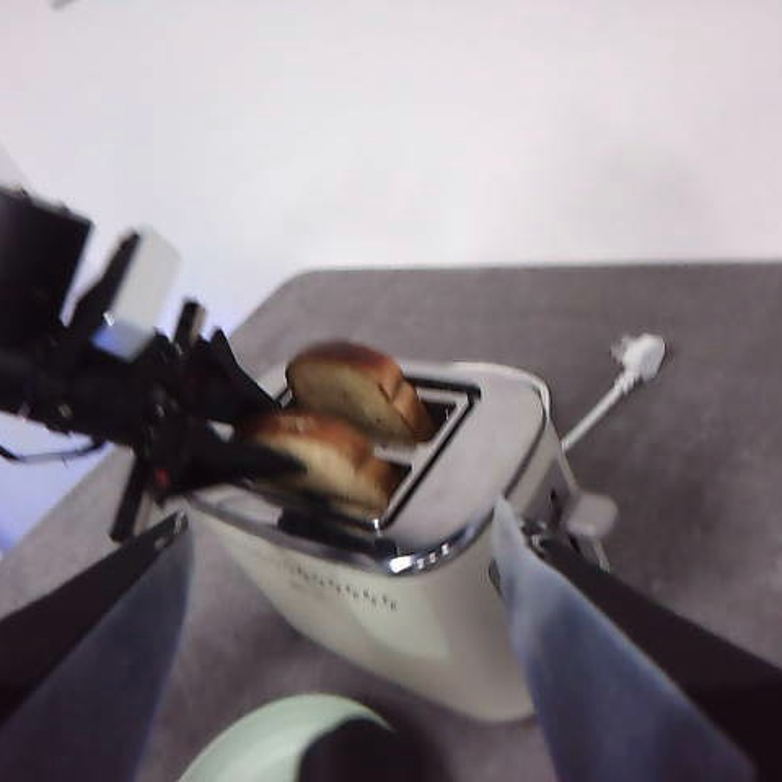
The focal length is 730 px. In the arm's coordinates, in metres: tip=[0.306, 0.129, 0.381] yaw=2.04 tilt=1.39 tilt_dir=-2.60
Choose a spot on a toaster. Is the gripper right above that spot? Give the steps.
Toaster: pixel (385, 619)
Spot straight below the gripper: below the image
Gap right in the image ≈ -0.070 m
Gap up in the image ≈ 0.197 m
Image right, in the arm's axes = (cos(yaw), sin(yaw)) = (cos(2.04), sin(2.04)) = (-0.452, 0.892)
Image up, in the arm's axes = (-sin(yaw), cos(yaw)) = (-0.892, -0.452)
Move = gap right * image right + gap up * image up = -0.070 * (-0.452, 0.892) + 0.197 * (-0.892, -0.452) = (-0.144, -0.151) m
Target = tip + move = (0.306, 0.129) + (-0.144, -0.151) = (0.162, -0.022) m
Length of the move = sqrt((-0.144)^2 + (-0.151)^2) = 0.209 m
Lined up (within 0.02 m)? 0.209 >= 0.02, so no
